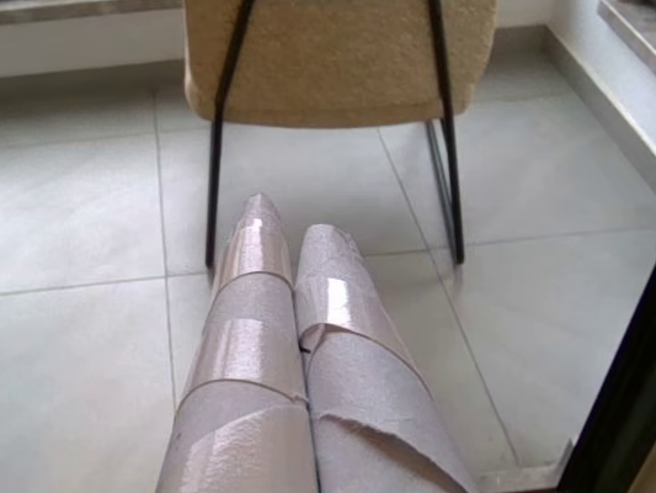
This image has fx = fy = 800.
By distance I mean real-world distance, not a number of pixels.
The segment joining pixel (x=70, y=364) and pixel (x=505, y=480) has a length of 0.84 meters.
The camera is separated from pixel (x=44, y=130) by 2.12 meters.
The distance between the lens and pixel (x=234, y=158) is 2.06 meters.
